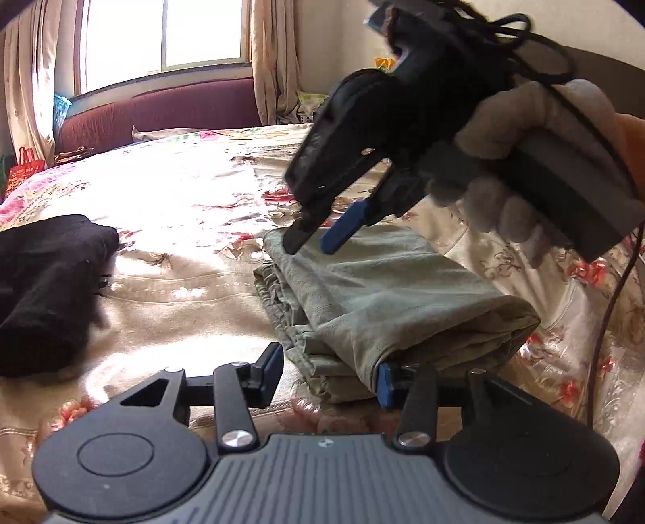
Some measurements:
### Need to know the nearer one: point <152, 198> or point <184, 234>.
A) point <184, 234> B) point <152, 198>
A)

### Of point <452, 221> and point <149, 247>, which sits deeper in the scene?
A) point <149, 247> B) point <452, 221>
B)

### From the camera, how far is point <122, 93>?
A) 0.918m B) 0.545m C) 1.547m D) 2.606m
C)

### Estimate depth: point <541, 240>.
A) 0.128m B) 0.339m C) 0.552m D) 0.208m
A)

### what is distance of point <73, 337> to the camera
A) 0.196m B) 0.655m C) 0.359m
A)

